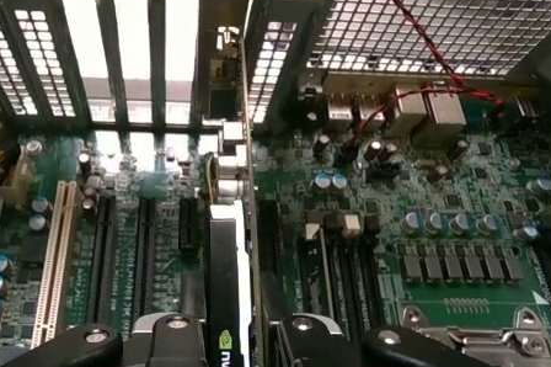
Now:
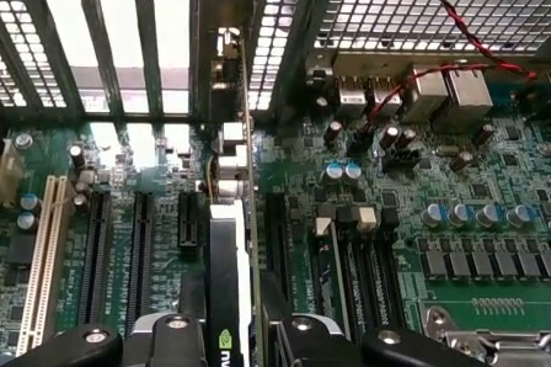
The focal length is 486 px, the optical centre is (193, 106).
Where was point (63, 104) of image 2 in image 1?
[72, 113]
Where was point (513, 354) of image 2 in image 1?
[478, 348]
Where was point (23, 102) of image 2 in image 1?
[35, 111]
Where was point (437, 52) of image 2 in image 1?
[417, 74]
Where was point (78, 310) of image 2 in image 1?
[87, 306]
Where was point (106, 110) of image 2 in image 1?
[111, 119]
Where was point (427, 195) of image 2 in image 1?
[406, 204]
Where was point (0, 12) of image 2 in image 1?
[23, 31]
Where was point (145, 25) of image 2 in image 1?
[156, 46]
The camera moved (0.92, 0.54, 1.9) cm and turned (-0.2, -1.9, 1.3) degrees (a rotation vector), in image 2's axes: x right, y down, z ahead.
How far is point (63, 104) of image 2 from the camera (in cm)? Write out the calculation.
Match in image 1: (72, 113)
Lens distortion: small
Without the rotation = (72, 113) rotated by (0.2, 1.9, -1.3) degrees = (89, 114)
Parallax in x = 89 - 63 = 26 px
Pixels from centre = 89 - 193 = -104 px
Depth = (focal length · move right - pixels from centre · move ahead) / parallax = (486 · 0.92 - (-104) · 1.9) / 26 = (447.12 - (-197.6)) / 26 = 644.72 / 26 = 24.8 cm
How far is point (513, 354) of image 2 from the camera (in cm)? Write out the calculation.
Match in image 1: (478, 348)
Lens distortion: small
Without the rotation = (478, 348) rotated by (0.2, 1.9, -1.3) degrees = (505, 344)
Parallax in y = 344 - 354 = -10 px
Pixels from centre = 344 - 106 = 238 px
Depth = (focal length · move down - pixels from centre · move ahead) / parallax = (486 · 0.54 - 238 · 1.9) / (-10) = (262.44 - 452.2) / (-10) = -189.76 / (-10) = 19.0 cm
